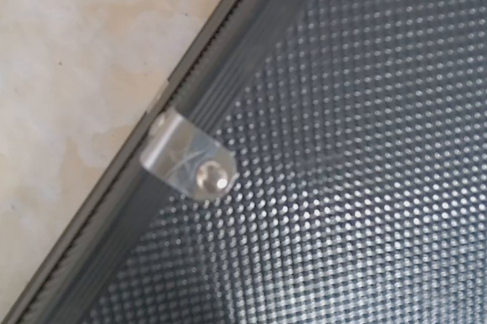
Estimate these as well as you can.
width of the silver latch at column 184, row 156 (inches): 0.5
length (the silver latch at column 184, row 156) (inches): 0.8
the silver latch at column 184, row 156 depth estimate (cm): 8.9
